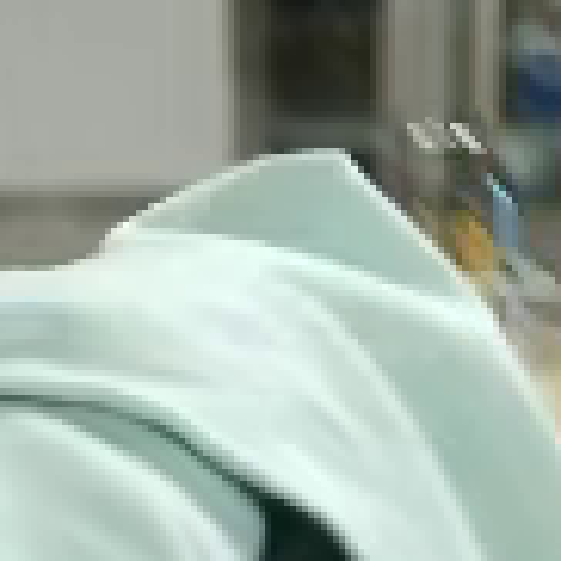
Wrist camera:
Prompt: i need the depth for the spot at (15, 169)
Measure in m.
Response: 3.04

Prompt: i need the depth for the spot at (551, 335)
Measure in m.
Response: 3.01

Prompt: i need the depth for the spot at (120, 21)
Measure in m.
Response: 2.91

